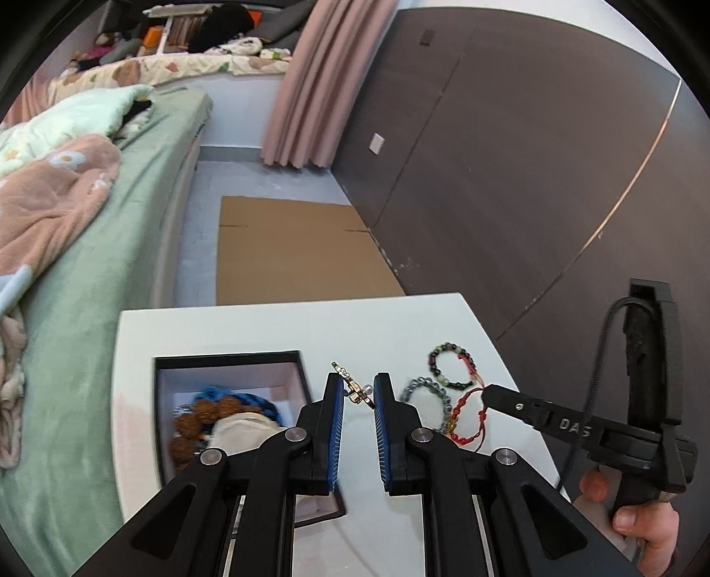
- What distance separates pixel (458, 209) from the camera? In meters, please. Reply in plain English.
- Pixel (458, 209) lies at roughly 0.816m from the camera.
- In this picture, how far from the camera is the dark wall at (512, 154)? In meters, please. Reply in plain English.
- Looking through the camera, the dark wall at (512, 154) is about 0.620m away.
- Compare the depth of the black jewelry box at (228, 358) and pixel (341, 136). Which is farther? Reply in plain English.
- As for the black jewelry box at (228, 358) and pixel (341, 136), the farther away is pixel (341, 136).
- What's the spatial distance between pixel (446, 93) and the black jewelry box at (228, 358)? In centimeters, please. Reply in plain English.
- Pixel (446, 93) and the black jewelry box at (228, 358) are 107.7cm apart.
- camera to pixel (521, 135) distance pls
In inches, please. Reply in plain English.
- The z-distance from the camera to pixel (521, 135) is 22.9in.
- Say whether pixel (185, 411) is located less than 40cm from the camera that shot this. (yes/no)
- Yes
